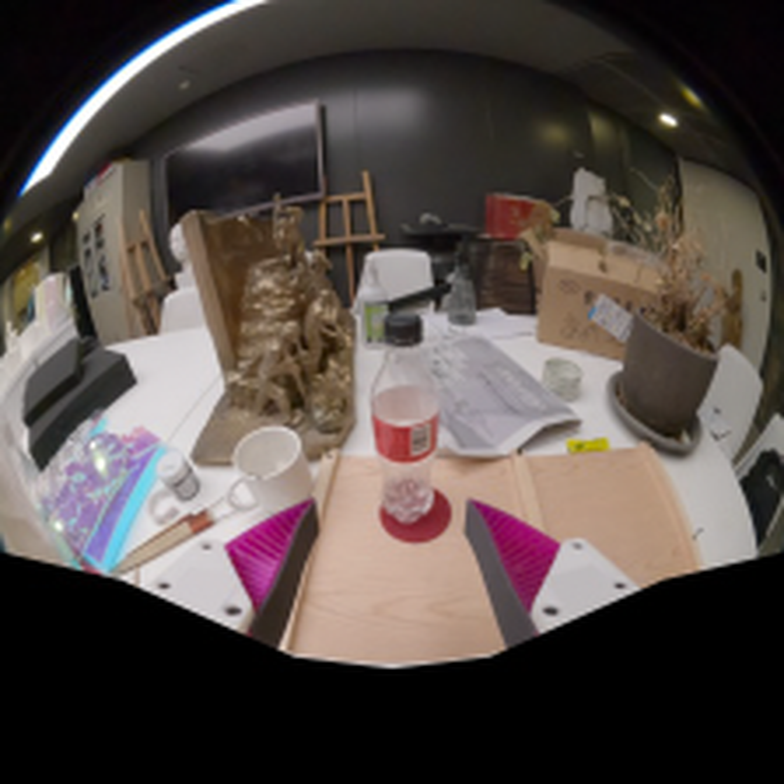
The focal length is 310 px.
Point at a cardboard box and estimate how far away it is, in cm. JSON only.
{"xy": [575, 274], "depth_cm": 61.0}
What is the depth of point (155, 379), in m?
0.688
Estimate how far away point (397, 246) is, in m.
2.126
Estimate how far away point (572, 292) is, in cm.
63.7
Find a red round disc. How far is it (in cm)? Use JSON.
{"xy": [435, 523], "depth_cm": 34.3}
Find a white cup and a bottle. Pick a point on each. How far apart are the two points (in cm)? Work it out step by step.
White cup: pixel (271, 460), depth ≈ 39.1 cm
Bottle: pixel (404, 404), depth ≈ 24.7 cm
Difference in the image plane ≈ 19.7 cm
Depth difference = 39.1 − 24.7 = 14.4 cm
Straight-line distance = √(difference in the image plane² + depth difference²) = √(19.7² + 14.4²) = 24.4 cm
